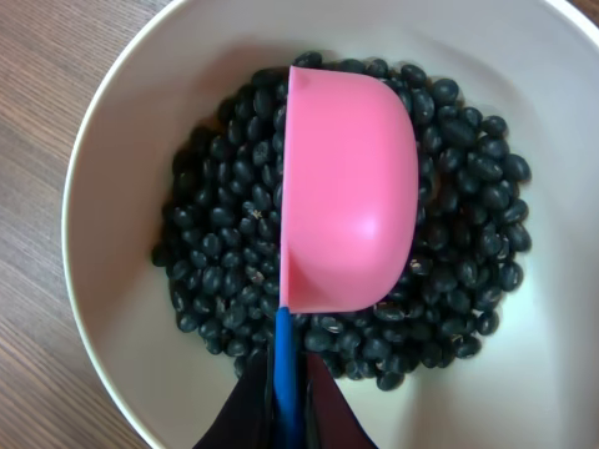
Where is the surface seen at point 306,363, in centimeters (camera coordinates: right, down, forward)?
(0.1, 2.9, 8.4)

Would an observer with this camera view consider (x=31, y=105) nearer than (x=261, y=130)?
No

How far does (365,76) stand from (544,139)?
58 mm

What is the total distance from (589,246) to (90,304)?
158 millimetres

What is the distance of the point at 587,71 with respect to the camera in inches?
3.75

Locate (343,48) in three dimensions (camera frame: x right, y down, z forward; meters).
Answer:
(0.016, -0.064, 0.146)

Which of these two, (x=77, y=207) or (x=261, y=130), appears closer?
(x=77, y=207)

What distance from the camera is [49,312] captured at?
10.31 inches

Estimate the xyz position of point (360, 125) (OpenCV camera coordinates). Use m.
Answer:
(0.016, -0.027, 0.109)

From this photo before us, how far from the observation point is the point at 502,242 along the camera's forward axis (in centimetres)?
14.9

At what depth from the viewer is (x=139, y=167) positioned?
0.14 meters

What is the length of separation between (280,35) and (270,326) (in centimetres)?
11.0

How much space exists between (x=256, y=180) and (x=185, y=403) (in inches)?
3.45

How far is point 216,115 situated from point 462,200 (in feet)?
0.33

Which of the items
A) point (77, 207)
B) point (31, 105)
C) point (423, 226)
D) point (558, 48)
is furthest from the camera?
point (31, 105)

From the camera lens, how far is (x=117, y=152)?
13.4cm

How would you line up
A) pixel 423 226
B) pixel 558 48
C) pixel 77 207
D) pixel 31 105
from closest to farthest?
pixel 558 48 < pixel 77 207 < pixel 423 226 < pixel 31 105

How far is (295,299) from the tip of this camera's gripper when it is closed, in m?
0.02

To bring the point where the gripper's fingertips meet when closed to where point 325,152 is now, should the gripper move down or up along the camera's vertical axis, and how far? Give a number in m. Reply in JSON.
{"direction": "up", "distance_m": 0.053}

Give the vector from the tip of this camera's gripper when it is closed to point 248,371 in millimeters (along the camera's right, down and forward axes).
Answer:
(-7, -5, -14)

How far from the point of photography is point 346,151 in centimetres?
10.6

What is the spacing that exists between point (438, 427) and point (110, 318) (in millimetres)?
123

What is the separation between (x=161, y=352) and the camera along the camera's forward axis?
0.15 metres

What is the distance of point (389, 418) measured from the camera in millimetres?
158

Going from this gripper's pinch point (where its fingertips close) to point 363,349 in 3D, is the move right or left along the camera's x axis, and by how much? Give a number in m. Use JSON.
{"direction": "right", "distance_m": 0.029}

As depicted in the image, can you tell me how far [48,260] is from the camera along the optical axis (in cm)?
25.6
